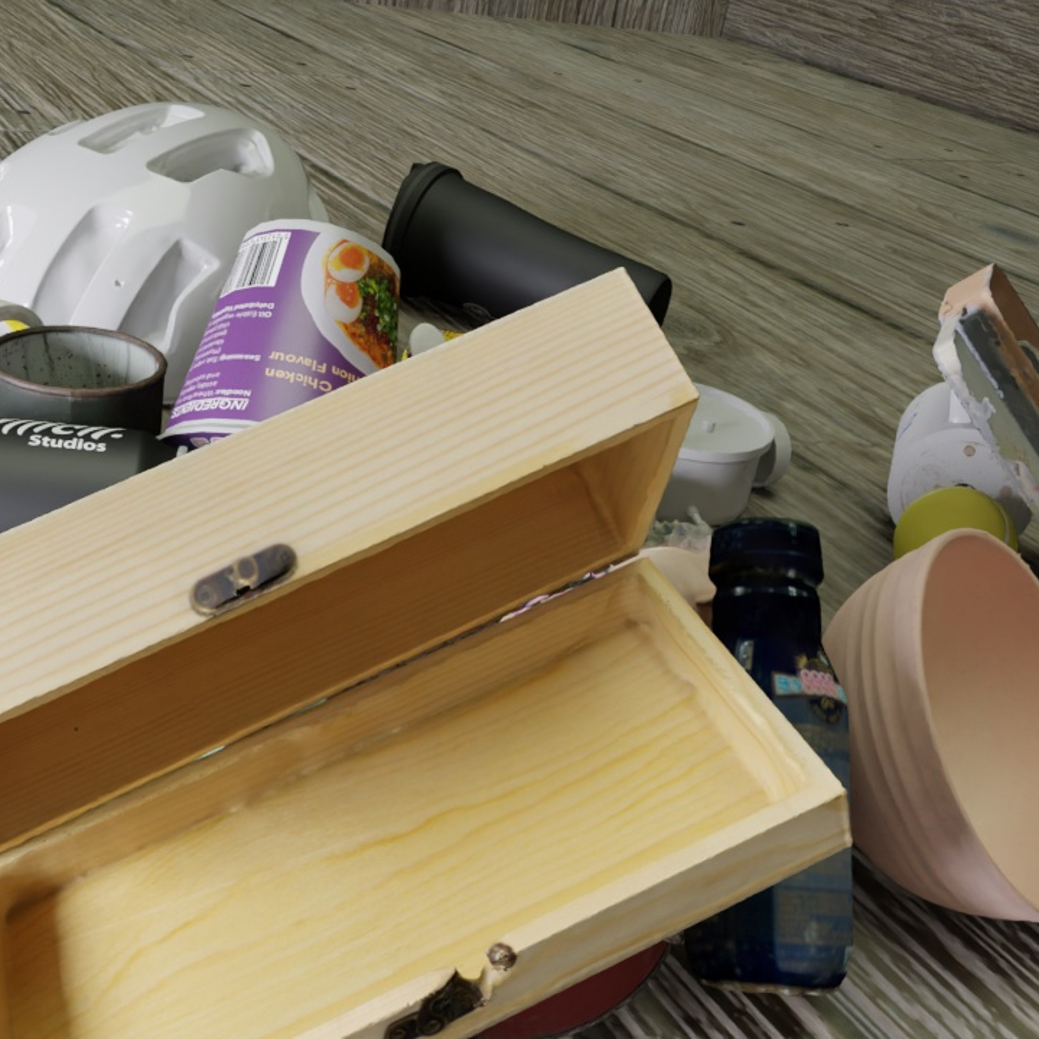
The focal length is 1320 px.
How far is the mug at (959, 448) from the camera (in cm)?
80.7
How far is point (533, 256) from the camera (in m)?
0.96
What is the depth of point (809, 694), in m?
0.43
